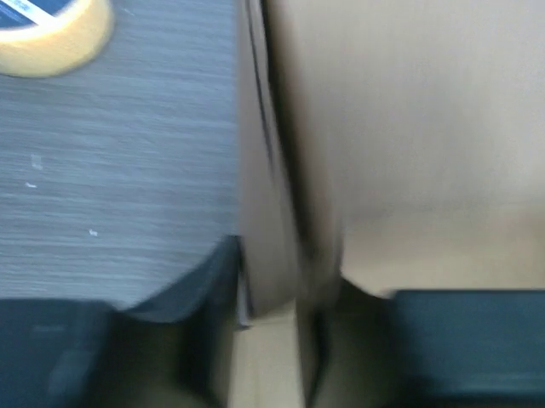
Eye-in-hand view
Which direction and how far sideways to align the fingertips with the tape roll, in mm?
145 left

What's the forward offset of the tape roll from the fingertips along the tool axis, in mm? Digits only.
147

